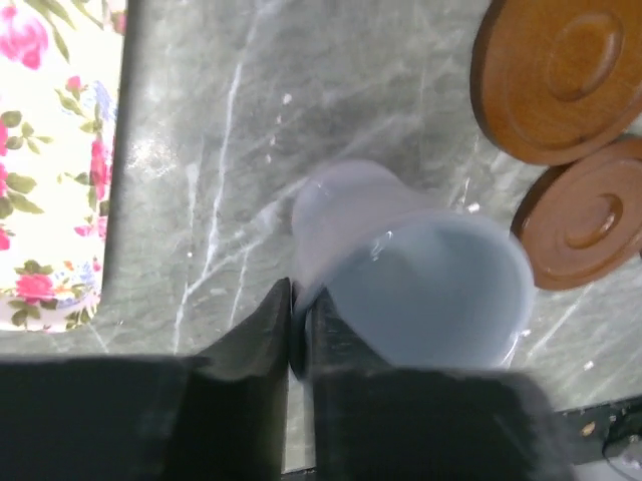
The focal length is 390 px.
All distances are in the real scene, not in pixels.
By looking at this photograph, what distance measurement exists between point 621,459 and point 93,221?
0.638 m

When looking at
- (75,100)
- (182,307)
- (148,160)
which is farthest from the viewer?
(182,307)

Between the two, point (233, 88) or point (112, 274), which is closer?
point (233, 88)

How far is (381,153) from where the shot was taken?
0.201m

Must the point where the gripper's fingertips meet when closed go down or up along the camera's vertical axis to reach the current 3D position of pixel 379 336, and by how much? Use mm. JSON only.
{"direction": "down", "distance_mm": 24}

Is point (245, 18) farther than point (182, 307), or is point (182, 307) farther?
point (182, 307)

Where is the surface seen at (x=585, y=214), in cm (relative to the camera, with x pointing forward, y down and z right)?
(24.7, -1.8, 16.9)

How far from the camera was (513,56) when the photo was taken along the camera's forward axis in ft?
0.590

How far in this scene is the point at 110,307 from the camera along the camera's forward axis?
216 millimetres

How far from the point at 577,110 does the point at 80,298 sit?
0.275 meters

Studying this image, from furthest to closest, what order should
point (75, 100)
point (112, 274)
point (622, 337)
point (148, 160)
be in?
point (622, 337) > point (112, 274) > point (148, 160) > point (75, 100)

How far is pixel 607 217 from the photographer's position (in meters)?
0.254

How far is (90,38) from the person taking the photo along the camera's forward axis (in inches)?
5.74

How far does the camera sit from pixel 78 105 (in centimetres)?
15.7

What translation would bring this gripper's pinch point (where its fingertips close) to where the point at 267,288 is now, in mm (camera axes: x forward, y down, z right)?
(82, 9, -25)

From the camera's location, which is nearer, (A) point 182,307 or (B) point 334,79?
(B) point 334,79

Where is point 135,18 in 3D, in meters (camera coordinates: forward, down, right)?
(0.148, -0.086, -0.070)

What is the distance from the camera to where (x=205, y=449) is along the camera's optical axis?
55 millimetres

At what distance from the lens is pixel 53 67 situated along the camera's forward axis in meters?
0.148

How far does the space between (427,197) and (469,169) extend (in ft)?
0.090

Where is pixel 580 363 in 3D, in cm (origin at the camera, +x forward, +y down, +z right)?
(35.6, 11.0, 23.9)

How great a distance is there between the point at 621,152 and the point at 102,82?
0.873 feet

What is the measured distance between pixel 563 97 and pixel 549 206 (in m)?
0.065

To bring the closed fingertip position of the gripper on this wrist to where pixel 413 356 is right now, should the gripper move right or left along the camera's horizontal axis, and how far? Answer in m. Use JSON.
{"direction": "right", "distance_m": 0.046}

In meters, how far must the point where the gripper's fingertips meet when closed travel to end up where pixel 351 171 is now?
0.076

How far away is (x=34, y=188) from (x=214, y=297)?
0.334 ft

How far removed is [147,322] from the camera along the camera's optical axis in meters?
0.227
